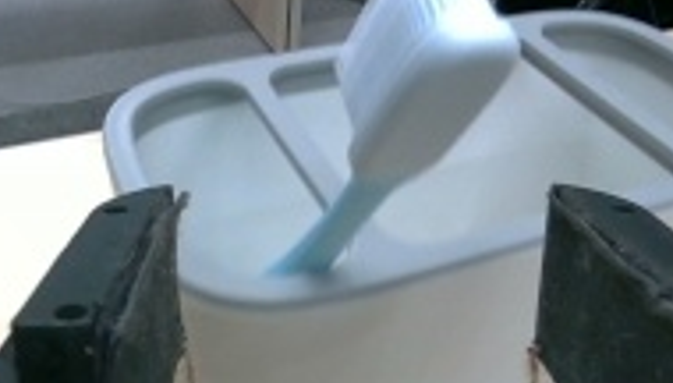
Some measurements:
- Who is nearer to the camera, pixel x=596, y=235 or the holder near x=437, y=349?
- Pixel x=596, y=235
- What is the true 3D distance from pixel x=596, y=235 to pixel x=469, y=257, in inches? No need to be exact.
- ~2 in
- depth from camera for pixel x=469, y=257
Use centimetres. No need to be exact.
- ~14 cm
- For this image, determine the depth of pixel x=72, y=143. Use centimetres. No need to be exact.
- ~35 cm
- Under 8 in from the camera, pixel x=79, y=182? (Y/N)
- N
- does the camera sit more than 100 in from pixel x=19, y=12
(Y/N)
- N
